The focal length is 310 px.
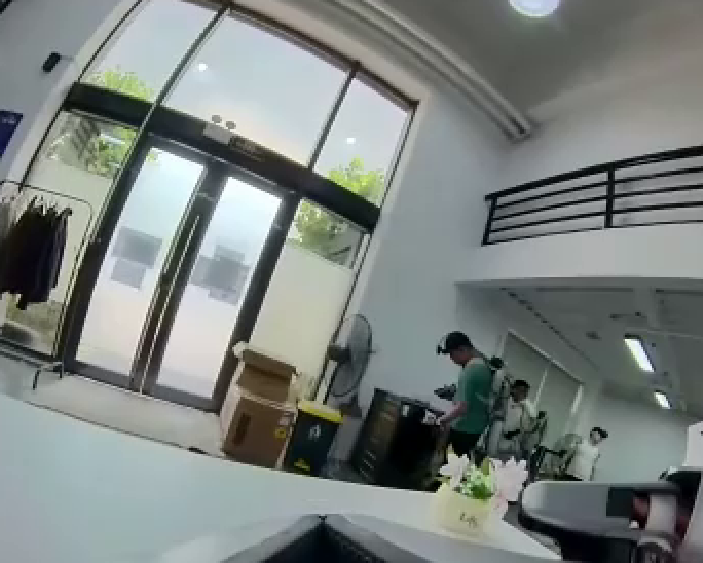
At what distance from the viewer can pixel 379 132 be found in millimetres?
3841

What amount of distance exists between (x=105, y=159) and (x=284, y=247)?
1.968 metres

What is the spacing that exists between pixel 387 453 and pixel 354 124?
3575 mm

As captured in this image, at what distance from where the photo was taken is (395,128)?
3.966 metres

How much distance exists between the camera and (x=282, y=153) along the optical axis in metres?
3.264

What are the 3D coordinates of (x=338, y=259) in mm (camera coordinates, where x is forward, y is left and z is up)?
(3447, 143, 237)

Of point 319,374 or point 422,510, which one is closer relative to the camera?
point 422,510

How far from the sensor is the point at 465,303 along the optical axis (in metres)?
3.790

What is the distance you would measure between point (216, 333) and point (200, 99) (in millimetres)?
2422

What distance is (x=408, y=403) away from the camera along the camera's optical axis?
2522mm

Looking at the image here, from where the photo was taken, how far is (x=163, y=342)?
2.563 m

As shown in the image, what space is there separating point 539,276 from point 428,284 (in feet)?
3.840

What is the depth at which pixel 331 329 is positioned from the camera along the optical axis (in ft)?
10.861

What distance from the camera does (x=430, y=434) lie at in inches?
101.93

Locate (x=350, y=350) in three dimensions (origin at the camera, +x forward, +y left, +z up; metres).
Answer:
(2.843, 0.004, -0.634)

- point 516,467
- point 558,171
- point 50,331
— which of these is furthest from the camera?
point 558,171

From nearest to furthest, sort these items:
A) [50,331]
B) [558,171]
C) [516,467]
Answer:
[516,467] → [50,331] → [558,171]

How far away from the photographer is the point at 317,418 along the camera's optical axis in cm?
224.2

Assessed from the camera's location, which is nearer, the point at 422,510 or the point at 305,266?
the point at 422,510

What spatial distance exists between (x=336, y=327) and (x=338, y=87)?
9.335ft

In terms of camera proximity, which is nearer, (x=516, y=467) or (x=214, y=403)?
(x=516, y=467)

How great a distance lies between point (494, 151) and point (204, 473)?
495.6 cm

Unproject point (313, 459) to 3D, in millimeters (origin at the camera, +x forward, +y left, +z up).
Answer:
(2191, 291, -1413)
